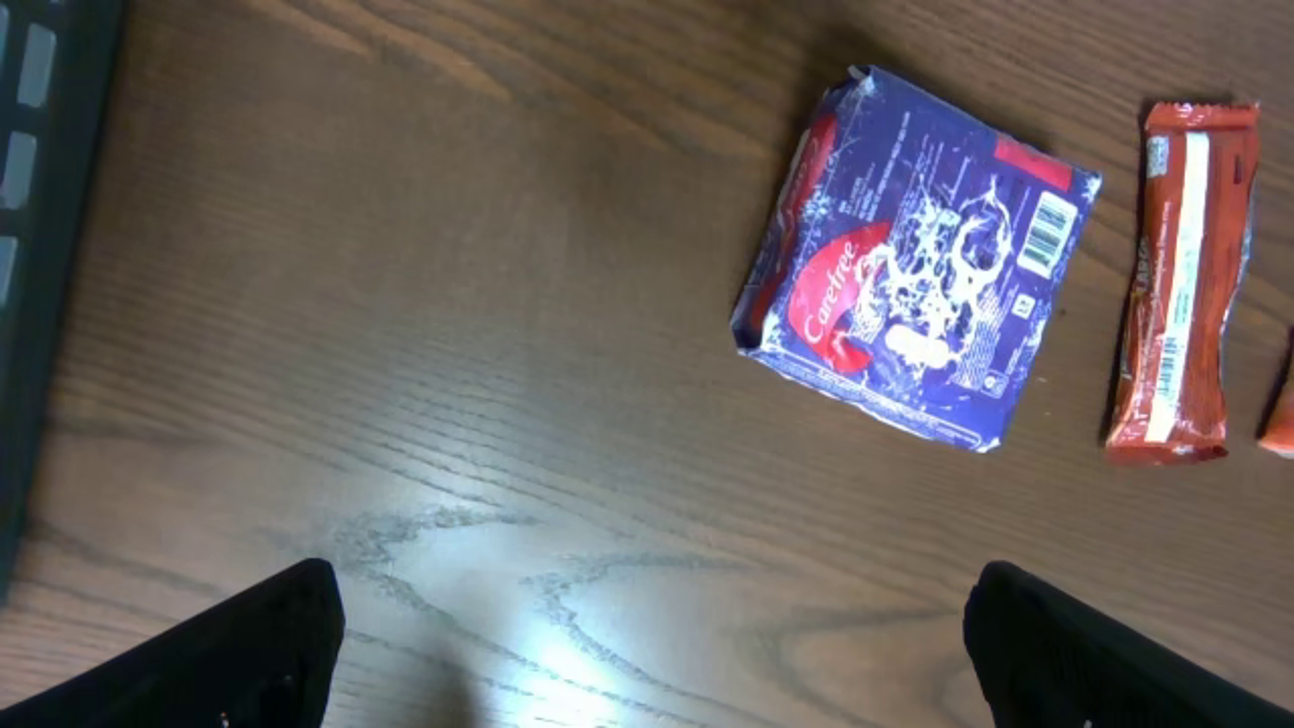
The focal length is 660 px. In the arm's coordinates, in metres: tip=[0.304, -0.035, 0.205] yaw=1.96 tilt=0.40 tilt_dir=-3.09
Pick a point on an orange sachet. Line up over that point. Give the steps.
Orange sachet: pixel (1202, 138)
Going straight down, the gripper lands at: (585, 401)
Gap right in the picture ≈ 0.298 m
Gap up in the picture ≈ 0.132 m
Picture right, in the arm's axes = (cos(yaw), sin(yaw)) = (cos(1.96), sin(1.96)) = (-0.379, 0.925)
Picture up, in the arm's axes = (-sin(yaw), cos(yaw)) = (-0.925, -0.379)
Move = gap right × picture right + gap up × picture up = 0.298 × (-0.379, 0.925) + 0.132 × (-0.925, -0.379) = (-0.235, 0.226) m
Goal = tip + move = (0.304, -0.035) + (-0.235, 0.226) = (0.069, 0.191) m
Length of the move = √((-0.235)² + 0.226²) = 0.326 m
Lined up to begin with (within 0.02 m)? 0.326 ≥ 0.02, so no
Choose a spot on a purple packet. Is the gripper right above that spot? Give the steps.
Purple packet: pixel (896, 302)
Going straight down, the gripper lands at: (585, 401)
Gap right in the picture ≈ 0.120 m
Gap up in the picture ≈ 0.048 m
Picture right, in the arm's axes = (cos(yaw), sin(yaw)) = (cos(1.96), sin(1.96)) = (-0.379, 0.925)
Picture up, in the arm's axes = (-sin(yaw), cos(yaw)) = (-0.925, -0.379)
Move = gap right × picture right + gap up × picture up = 0.120 × (-0.379, 0.925) + 0.048 × (-0.925, -0.379) = (-0.090, 0.093) m
Goal = tip + move = (0.304, -0.035) + (-0.090, 0.093) = (0.214, 0.058) m
Length of the move = √((-0.090)² + 0.093²) = 0.129 m
Lined up (within 0.02 m)? 0.129 ≥ 0.02, so no
